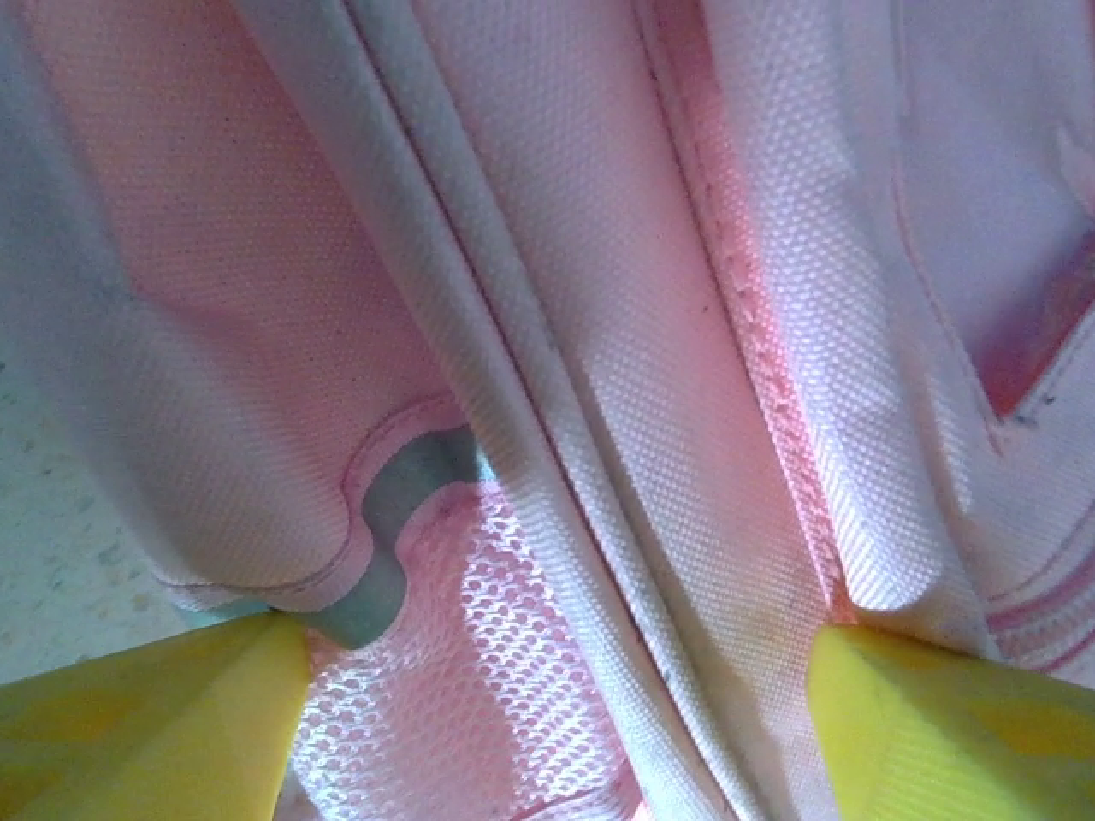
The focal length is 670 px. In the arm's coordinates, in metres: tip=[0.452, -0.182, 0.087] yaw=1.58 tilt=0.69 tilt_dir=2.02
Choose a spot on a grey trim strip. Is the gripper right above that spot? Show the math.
Grey trim strip: pixel (402, 488)
Where the gripper would land: (542, 643)
Offset right in the image ≈ -0.016 m
Offset up in the image ≈ 0.022 m
Image right, in the arm's axes = (cos(yaw), sin(yaw)) = (cos(1.58), sin(1.58)) = (-0.009, 1.000)
Image up, in the arm's axes = (-sin(yaw), cos(yaw)) = (-1.000, -0.009)
Move = offset right × image right + offset up × image up = -0.016 × (-0.009, 1.000) + 0.022 × (-1.000, -0.009) = (-0.022, -0.016) m
Target = tip + move = (0.452, -0.182) + (-0.022, -0.016) = (0.430, -0.198) m
Distance to move = √((-0.022)² + (-0.016)²) = 0.027 m
Lined up (within 0.02 m)? 0.027 ≥ 0.02, so no
